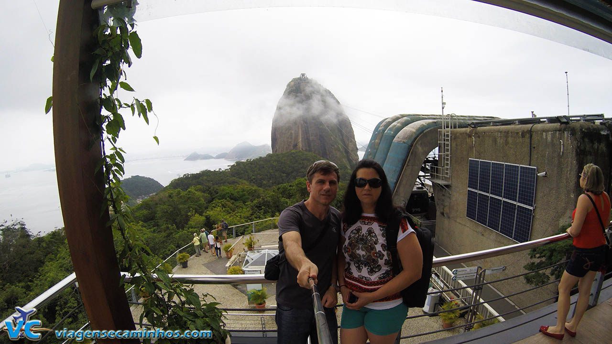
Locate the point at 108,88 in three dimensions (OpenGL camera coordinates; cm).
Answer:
(-85, 36, -119)

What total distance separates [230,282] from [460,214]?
12.8m

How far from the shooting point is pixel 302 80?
125 feet

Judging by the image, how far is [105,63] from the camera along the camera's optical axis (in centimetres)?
119

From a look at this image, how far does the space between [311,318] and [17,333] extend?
4.18 feet

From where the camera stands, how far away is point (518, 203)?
905 centimetres

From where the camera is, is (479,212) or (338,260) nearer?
(338,260)

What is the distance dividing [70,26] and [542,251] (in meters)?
8.08

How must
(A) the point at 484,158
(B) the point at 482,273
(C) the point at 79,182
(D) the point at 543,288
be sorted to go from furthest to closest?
(A) the point at 484,158 → (D) the point at 543,288 → (B) the point at 482,273 → (C) the point at 79,182

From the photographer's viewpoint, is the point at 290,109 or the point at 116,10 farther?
the point at 290,109

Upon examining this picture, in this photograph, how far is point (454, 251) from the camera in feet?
41.7

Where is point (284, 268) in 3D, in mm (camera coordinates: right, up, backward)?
(-97, -440, -1267)

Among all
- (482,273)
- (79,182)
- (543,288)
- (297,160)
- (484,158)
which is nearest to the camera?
(79,182)

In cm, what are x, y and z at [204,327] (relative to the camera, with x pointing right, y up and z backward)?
(-51, -79, -141)

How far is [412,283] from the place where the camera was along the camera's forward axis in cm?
111

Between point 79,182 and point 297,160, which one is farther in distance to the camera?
point 297,160

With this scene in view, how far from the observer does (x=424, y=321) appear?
19.6 feet

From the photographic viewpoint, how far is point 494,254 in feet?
6.10

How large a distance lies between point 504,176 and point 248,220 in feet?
47.1

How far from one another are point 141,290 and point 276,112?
3610 cm

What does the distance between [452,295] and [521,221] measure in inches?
165

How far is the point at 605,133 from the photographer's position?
24.2ft

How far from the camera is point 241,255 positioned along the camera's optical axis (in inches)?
391
